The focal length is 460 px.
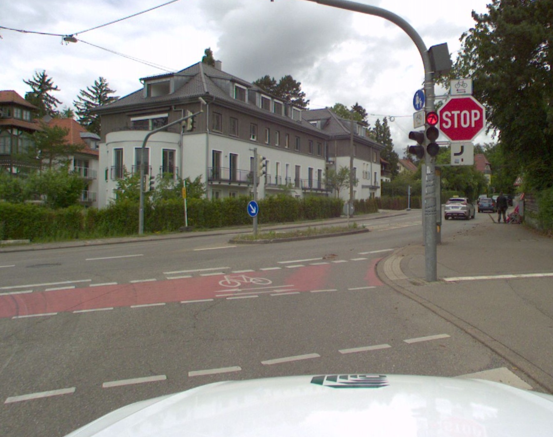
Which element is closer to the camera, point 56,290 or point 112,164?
point 56,290

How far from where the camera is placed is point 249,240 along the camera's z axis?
1709cm

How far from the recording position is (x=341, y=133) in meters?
58.5

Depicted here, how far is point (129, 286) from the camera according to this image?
29.4ft

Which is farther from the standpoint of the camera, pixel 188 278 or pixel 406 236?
pixel 406 236

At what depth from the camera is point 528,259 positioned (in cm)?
1051

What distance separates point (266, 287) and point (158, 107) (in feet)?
110

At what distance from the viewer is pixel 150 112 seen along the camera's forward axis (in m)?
39.6

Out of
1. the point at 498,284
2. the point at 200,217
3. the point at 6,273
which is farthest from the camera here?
the point at 200,217

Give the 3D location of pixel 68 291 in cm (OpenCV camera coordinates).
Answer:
(-361, 125, 891)

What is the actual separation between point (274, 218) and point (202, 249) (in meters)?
18.0

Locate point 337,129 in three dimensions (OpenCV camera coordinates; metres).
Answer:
(8.32, -11.67, 60.08)

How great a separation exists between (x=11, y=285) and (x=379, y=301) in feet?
23.6

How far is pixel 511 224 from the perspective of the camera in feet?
78.0

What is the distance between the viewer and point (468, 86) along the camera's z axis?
8.37 metres

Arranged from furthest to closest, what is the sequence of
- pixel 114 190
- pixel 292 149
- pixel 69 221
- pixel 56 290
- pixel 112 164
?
pixel 292 149
pixel 112 164
pixel 114 190
pixel 69 221
pixel 56 290

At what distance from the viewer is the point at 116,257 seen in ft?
47.5

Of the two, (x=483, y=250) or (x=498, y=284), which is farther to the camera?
(x=483, y=250)

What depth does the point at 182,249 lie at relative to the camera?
16.1 metres

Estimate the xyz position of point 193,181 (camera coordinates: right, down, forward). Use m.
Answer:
(-6.24, -2.89, 37.32)

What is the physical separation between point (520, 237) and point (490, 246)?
293 cm

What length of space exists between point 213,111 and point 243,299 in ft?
105

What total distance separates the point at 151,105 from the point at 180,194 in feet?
29.9
